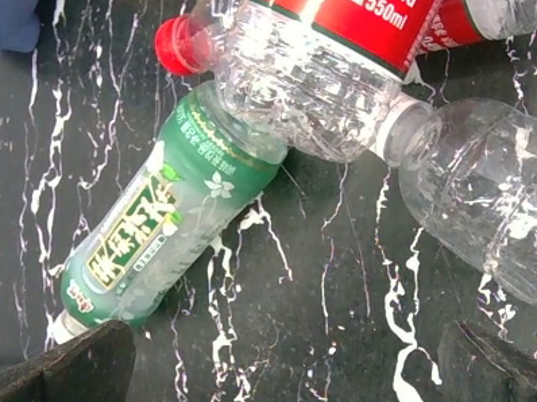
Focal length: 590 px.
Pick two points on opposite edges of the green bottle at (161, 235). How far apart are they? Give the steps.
Real size ≈ 5.6 cm
Edges: (118, 198), (192, 261)
Apparent size = √((192 − 118)² + (261 − 198)²) = 97 px
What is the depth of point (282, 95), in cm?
18.7
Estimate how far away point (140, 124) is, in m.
0.42
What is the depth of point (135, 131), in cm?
42.2
